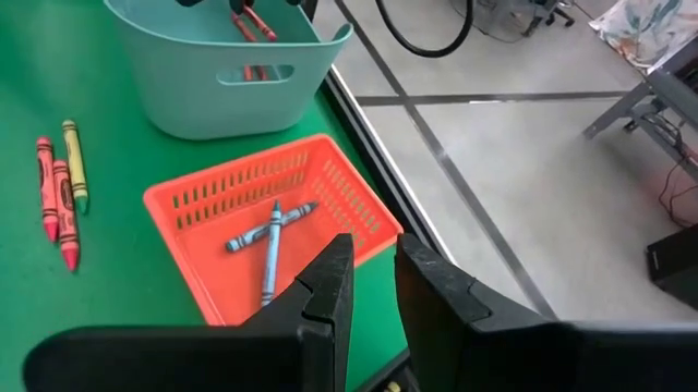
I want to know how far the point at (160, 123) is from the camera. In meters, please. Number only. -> 0.307
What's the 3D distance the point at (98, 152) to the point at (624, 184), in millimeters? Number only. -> 2790
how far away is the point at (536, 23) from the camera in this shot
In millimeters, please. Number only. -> 3104
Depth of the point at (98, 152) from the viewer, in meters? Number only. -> 0.291
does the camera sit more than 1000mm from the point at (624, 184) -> Yes
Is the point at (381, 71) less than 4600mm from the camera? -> Yes
